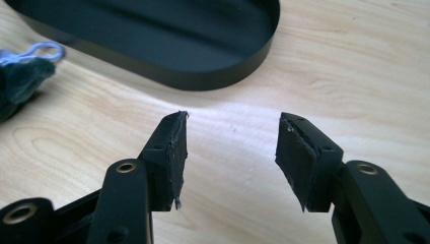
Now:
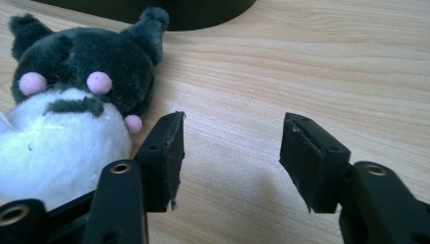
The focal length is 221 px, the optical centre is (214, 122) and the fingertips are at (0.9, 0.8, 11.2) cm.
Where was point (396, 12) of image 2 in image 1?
[395, 84]
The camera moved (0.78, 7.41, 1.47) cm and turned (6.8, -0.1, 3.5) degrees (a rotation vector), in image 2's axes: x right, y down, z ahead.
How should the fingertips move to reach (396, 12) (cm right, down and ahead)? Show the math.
Match in image 1: (395, 84)
Lens distortion: small
Corrected for the turn = (395, 84) rotated by (-6.8, 0.1, -3.5) degrees = (391, 100)
Parallax in y = 100 - 12 = 88 px
Pixels from centre = 100 - 122 = -22 px
Depth = (focal length × move down - pixels from centre × move ahead) / parallax = (221 × 7.41 - (-22) × 1.47) / 88 = (1637.61 - (-32.34)) / 88 = 1669.95 / 88 = 19.0 cm
Right of the camera ≈ 15.8 cm
Down from the camera ≈ -9.5 cm
From the fingertips = (right, down, depth) - fingertips = (15.8, -9.5, 19.0) - (0.9, 0.8, 11.2) = (14.9, -10.3, 7.8) cm
Is that point where the fingertips would close? no
